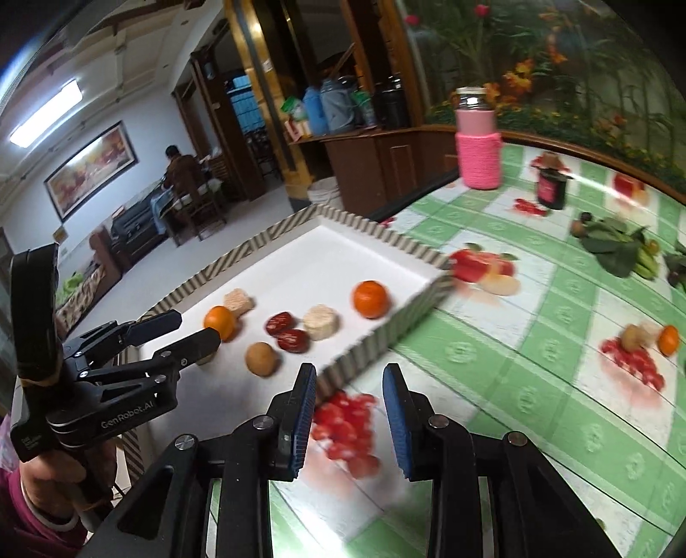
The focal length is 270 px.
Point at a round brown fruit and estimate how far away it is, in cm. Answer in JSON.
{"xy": [260, 358], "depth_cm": 20.1}
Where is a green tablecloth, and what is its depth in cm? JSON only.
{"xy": [536, 386], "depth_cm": 15.3}
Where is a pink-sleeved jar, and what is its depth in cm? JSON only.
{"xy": [477, 144], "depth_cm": 33.3}
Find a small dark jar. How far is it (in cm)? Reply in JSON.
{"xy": [552, 189], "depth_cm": 28.7}
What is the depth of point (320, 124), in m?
1.387
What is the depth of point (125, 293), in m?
2.487
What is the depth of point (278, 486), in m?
0.151
